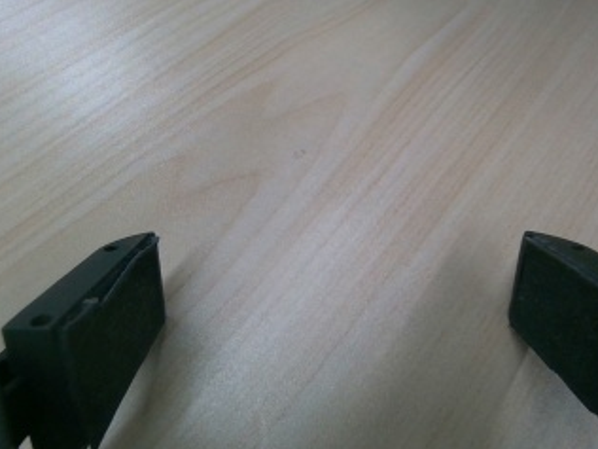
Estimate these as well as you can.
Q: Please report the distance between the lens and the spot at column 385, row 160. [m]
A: About 0.125 m from the camera.
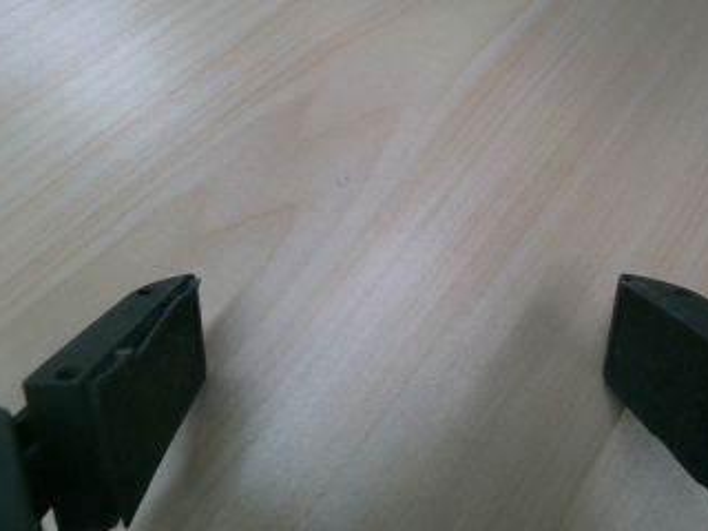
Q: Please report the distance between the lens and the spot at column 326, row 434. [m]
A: About 0.099 m from the camera.
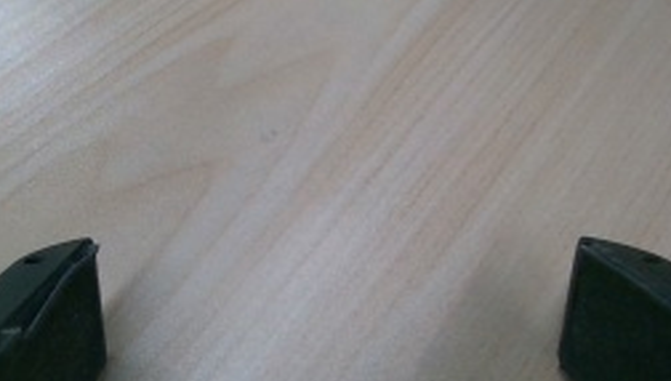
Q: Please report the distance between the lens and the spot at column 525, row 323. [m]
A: About 0.110 m from the camera.
